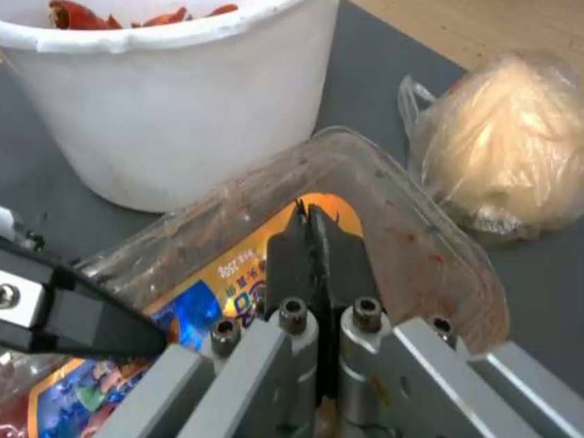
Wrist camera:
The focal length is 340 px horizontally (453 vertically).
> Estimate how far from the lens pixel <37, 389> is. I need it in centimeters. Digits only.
10.9
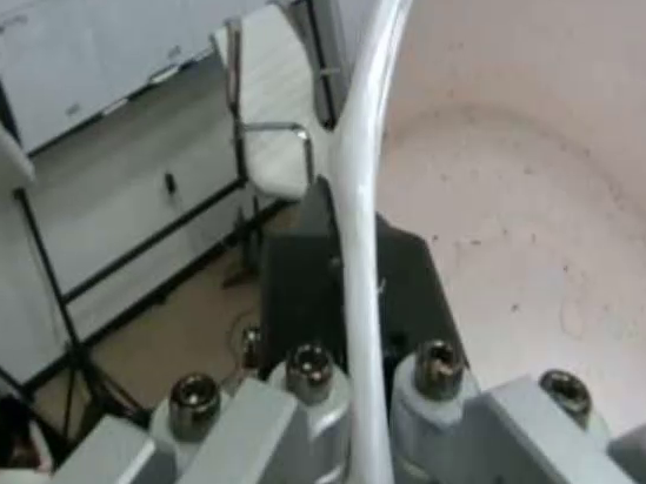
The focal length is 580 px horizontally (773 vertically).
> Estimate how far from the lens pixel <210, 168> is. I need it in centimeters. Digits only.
303.1
